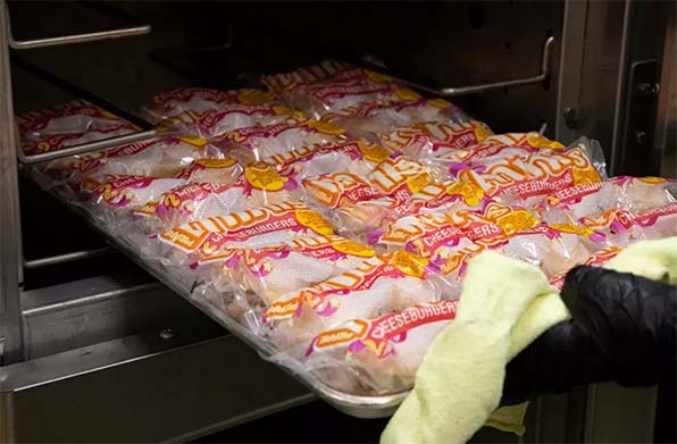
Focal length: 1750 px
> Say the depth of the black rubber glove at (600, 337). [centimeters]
Measured from the camera, the black rubber glove at (600, 337) is 144 cm away.
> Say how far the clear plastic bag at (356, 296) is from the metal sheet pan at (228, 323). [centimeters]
Measured in 3D, the distance from the clear plastic bag at (356, 296) to the metal sheet pan at (228, 323) is 12 cm.
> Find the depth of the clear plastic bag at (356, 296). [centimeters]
The camera is separated from the clear plastic bag at (356, 296) by 161 cm.
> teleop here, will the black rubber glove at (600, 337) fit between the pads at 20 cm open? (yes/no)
Yes
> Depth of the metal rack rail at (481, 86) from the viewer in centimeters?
Seen from the camera, the metal rack rail at (481, 86) lies at a depth of 214 cm.
